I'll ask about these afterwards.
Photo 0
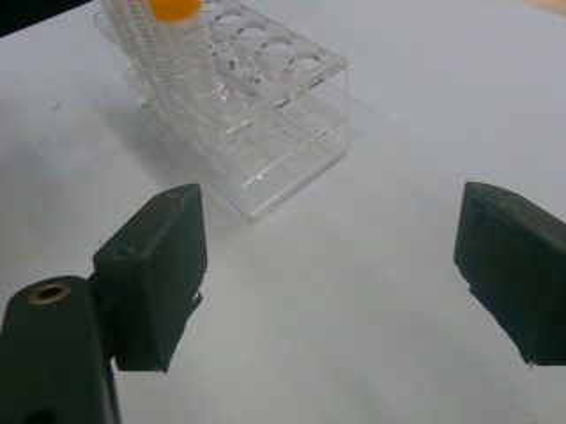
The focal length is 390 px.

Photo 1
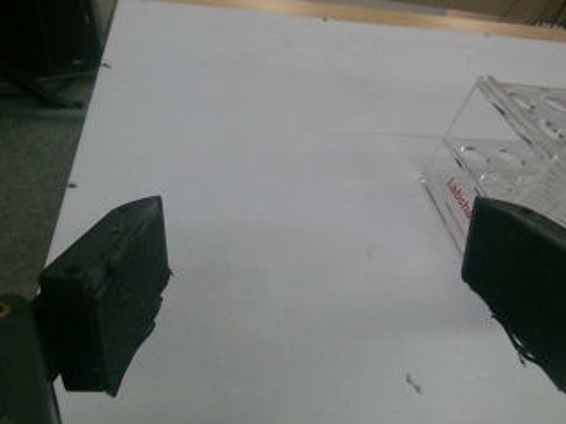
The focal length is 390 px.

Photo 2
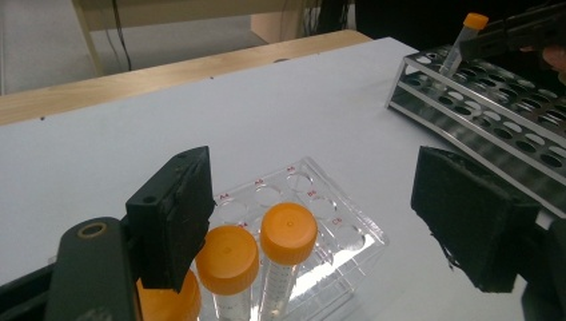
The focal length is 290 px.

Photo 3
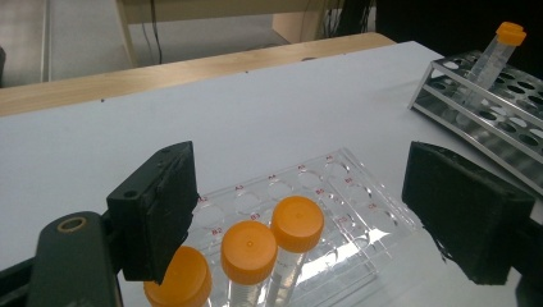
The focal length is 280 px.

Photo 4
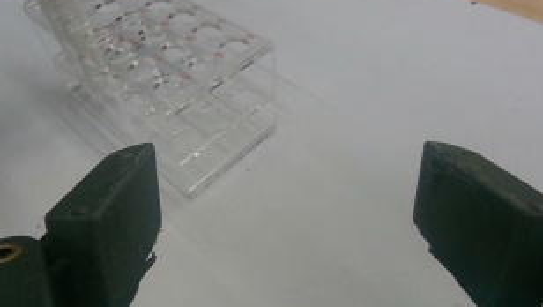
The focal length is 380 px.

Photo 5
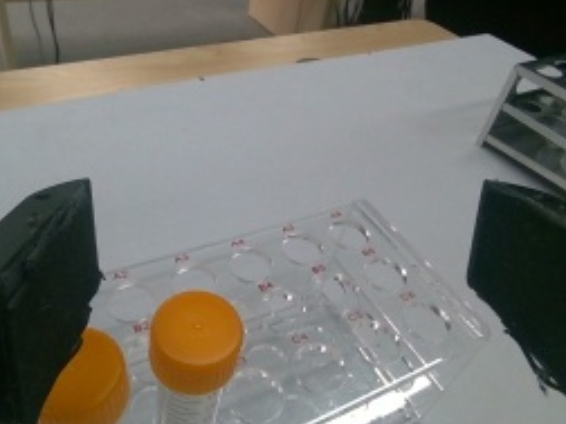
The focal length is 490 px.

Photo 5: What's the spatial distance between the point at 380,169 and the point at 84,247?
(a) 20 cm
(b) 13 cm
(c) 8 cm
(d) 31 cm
(d) 31 cm
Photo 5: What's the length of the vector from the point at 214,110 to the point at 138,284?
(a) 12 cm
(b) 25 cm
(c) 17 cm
(b) 25 cm
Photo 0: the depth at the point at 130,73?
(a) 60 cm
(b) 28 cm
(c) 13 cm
(b) 28 cm
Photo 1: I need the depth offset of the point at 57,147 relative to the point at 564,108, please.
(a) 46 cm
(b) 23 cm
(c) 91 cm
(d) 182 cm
(c) 91 cm
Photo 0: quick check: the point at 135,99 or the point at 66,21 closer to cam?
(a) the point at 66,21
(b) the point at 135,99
(b) the point at 135,99
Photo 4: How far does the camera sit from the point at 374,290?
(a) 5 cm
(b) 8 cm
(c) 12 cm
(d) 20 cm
(d) 20 cm
